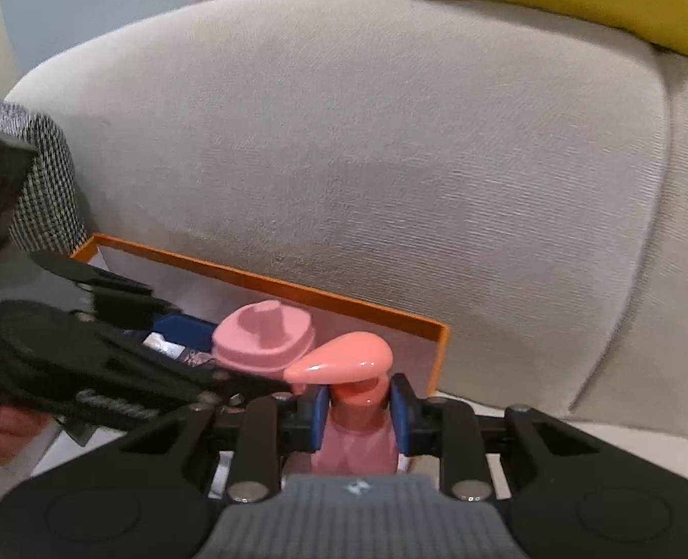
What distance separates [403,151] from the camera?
253mm

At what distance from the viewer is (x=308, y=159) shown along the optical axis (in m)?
0.278

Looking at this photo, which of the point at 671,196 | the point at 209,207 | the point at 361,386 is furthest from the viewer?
the point at 209,207

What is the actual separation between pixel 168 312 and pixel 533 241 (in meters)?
0.254

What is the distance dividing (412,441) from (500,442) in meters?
0.023

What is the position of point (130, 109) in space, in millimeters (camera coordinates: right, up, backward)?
(-222, 176, -318)

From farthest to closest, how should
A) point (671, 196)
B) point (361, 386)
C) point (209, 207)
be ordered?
1. point (209, 207)
2. point (671, 196)
3. point (361, 386)

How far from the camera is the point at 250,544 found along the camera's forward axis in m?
0.043

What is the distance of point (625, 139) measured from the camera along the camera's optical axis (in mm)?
196

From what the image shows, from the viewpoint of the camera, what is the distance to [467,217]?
255mm

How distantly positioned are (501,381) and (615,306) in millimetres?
123

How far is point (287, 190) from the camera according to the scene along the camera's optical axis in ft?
0.962

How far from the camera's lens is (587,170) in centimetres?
21.3

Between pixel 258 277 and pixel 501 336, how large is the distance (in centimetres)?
19.4

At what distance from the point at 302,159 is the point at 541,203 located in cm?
17.8

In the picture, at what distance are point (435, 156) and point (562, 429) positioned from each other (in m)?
0.211

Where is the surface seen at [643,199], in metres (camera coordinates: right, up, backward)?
(0.209, 0.060, -0.203)

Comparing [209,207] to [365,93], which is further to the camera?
[209,207]

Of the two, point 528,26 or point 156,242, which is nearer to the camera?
point 528,26

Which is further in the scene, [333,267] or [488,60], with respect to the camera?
[333,267]

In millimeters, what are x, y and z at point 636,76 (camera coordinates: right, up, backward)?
(204, 150, -181)

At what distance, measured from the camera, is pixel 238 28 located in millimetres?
265

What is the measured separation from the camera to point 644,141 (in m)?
0.190
